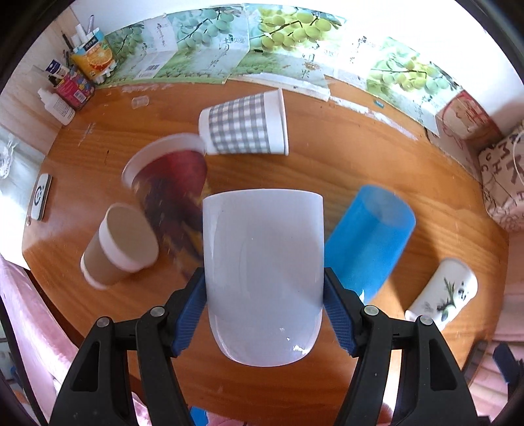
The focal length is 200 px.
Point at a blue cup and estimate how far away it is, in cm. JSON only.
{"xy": [364, 247], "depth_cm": 14.8}
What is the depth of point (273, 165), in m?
0.219
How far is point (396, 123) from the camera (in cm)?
23.4
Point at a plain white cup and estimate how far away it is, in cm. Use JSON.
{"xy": [262, 237], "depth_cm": 8.5}
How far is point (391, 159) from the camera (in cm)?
22.1
